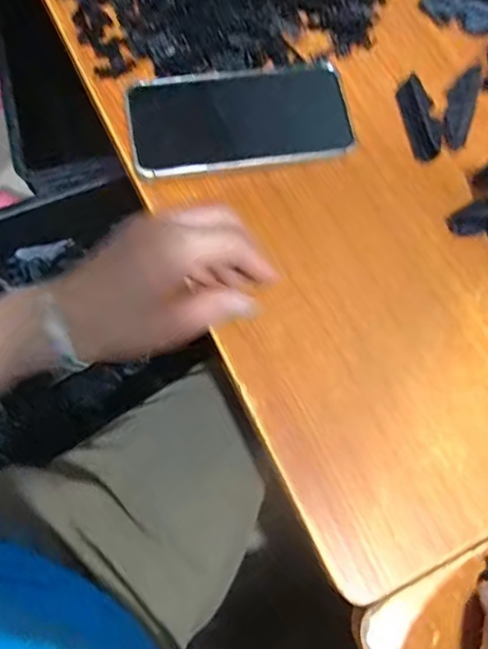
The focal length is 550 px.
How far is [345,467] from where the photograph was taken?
35.9 centimetres

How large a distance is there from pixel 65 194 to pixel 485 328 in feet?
1.880

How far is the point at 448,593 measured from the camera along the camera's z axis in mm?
333

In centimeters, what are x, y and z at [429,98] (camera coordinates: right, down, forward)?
(14.8, -18.1, 44.2)

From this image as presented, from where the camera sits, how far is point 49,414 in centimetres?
72.2

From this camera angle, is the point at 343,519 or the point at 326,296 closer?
the point at 343,519

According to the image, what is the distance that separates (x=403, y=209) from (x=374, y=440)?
174 mm

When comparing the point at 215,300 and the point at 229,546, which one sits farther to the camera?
the point at 229,546

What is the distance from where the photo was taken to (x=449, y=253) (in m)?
0.406

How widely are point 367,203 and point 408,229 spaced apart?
1.41 inches

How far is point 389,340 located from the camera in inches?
15.21

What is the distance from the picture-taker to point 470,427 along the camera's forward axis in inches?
14.47

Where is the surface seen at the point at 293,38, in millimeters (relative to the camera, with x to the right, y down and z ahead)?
(41, -239, 458)

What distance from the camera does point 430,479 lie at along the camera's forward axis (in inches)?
14.10

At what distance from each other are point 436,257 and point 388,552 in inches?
8.14

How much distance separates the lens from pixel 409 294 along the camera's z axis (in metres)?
0.397

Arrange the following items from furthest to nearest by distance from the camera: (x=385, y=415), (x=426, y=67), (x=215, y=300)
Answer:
(x=426, y=67)
(x=385, y=415)
(x=215, y=300)

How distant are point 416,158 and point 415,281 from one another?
0.101 meters

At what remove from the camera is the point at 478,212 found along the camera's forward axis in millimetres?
410

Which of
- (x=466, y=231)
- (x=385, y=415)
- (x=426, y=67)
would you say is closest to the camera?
(x=385, y=415)

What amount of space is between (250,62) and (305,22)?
70 millimetres

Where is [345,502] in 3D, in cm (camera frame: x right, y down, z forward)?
(6.5, 11.4, 35.2)

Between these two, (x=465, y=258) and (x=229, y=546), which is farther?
(x=229, y=546)
